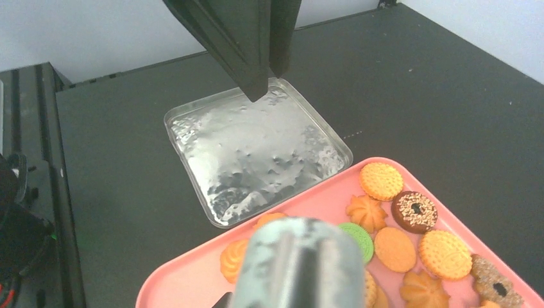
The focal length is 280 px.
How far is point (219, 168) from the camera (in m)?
0.32
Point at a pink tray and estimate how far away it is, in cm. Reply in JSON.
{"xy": [187, 283], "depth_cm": 24.4}
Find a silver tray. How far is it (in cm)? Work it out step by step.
Position in the image: (259, 149)
Edge pixels: (189, 174), (316, 112)
Size in pixels = √((316 - 189)² + (174 - 112)²) = 141 px
Physical size ≈ 18.5 cm
Distance from the camera = focal length × physical size / size in pixels = 280 × 18.5 / 141 = 36.7 cm
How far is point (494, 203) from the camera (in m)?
0.31
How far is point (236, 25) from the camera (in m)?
0.14
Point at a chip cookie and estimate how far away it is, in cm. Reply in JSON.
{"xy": [444, 253], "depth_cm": 25.9}
